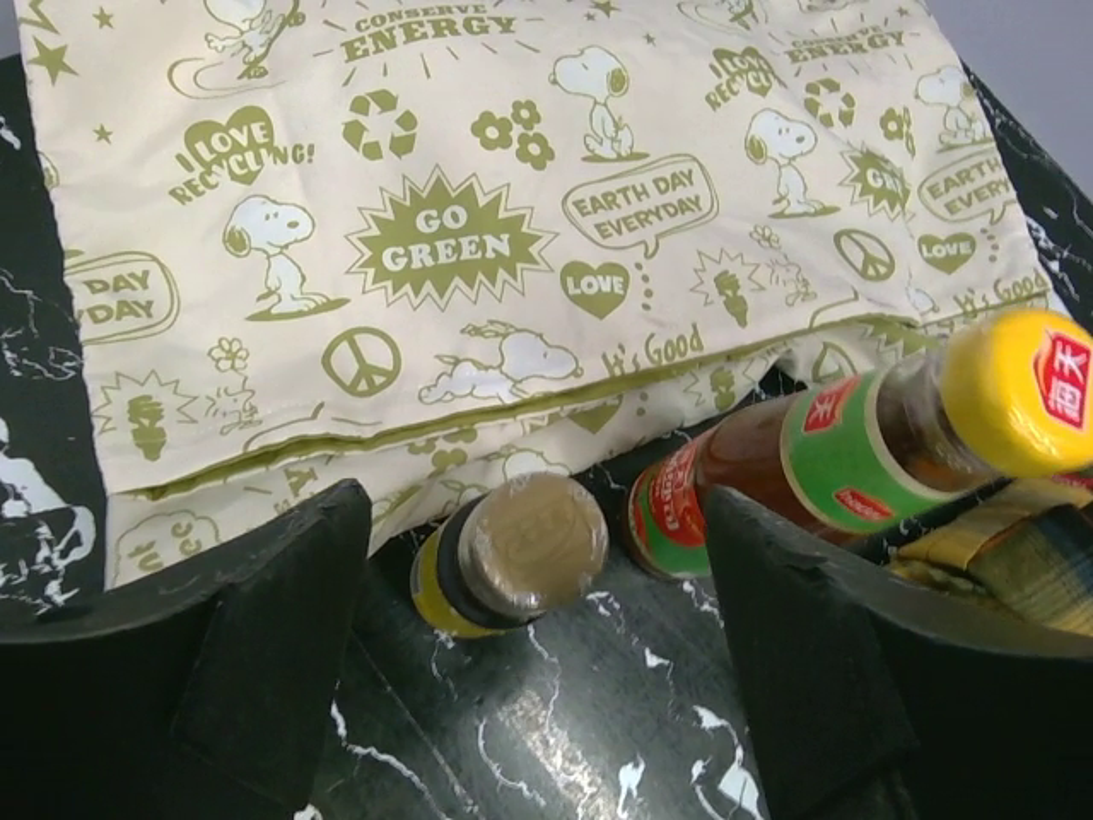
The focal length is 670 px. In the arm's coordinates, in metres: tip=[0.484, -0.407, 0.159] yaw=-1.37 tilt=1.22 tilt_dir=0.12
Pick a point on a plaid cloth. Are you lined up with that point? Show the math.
Plaid cloth: at (1015, 556)
Going straight down, the gripper lands at: (540, 502)
Offset right in the picture ≈ 0.231 m
Offset up in the picture ≈ 0.011 m (as if seen from straight overhead; perspective puts the point's pixel below the landing spot)
Picture right, in the arm's axes = (cos(yaw), sin(yaw)) = (cos(-1.37), sin(-1.37)) = (0.199, -0.980)
Picture up, in the arm's axes = (-sin(yaw), cos(yaw)) = (0.980, 0.199)
Move = offset right × picture right + offset up × picture up = 0.231 × (0.199, -0.980) + 0.011 × (0.980, 0.199) = (0.057, -0.224) m
Target = tip + move = (0.484, -0.407) + (0.057, -0.224) = (0.541, -0.631) m
Distance to move = √(0.057² + (-0.224)²) = 0.231 m
Lined up (within 0.02 m)? 0.231 ≥ 0.02, so no
